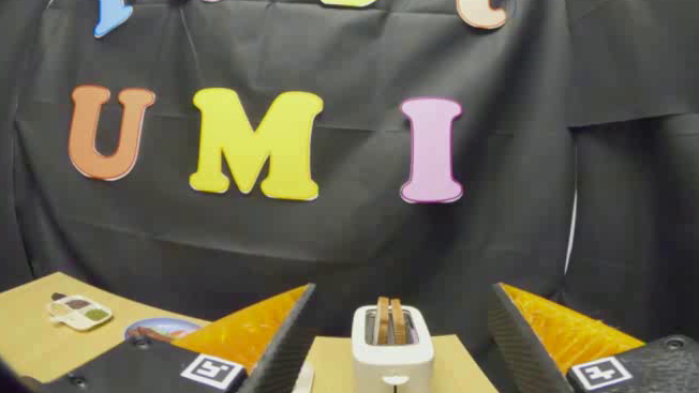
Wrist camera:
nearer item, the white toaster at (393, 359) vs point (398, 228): the white toaster at (393, 359)
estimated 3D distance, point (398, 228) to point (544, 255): 41.6 cm
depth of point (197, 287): 83.7 cm
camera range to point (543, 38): 82.1 cm
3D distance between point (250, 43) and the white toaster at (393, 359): 91.0 cm
